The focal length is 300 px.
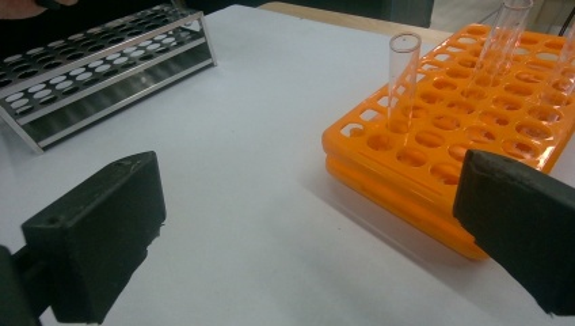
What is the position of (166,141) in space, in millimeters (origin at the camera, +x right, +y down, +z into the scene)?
(-126, -22, 307)

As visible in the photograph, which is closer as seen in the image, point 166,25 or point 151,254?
point 151,254

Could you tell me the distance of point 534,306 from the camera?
0.159 m

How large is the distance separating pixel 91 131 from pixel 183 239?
21.4cm

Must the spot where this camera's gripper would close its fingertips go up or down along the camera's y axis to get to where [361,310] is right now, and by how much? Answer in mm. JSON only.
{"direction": "down", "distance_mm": 77}

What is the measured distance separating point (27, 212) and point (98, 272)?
271 millimetres

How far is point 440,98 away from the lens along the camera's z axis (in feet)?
0.740

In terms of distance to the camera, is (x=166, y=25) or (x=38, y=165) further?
(x=166, y=25)

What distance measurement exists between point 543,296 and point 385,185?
0.410 ft

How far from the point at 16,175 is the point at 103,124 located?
9.6 centimetres

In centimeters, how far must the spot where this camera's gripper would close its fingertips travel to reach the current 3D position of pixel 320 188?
12.7

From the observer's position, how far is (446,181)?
0.566 ft

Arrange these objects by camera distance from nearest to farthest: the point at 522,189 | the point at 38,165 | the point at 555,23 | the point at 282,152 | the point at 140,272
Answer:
the point at 522,189
the point at 140,272
the point at 282,152
the point at 38,165
the point at 555,23

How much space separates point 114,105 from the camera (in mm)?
350

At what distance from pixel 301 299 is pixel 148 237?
123mm

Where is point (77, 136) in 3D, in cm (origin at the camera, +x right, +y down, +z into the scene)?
(-23.8, -3.0, 33.4)

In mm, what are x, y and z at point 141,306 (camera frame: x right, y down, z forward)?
(-91, 90, 184)

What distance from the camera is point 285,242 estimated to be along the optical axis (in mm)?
205

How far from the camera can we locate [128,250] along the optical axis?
2.78 inches

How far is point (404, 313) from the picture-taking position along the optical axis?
16.3 cm

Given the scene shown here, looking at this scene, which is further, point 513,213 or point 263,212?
point 263,212

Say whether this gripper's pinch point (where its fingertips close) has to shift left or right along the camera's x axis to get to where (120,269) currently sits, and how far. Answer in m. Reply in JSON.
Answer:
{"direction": "left", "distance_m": 0.047}

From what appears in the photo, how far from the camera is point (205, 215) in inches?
9.10

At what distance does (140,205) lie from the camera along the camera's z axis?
7.6 centimetres

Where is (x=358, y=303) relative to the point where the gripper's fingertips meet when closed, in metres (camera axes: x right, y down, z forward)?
(0.033, 0.075, 0.058)

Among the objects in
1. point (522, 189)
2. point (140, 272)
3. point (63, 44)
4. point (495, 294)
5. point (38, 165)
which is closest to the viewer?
point (522, 189)
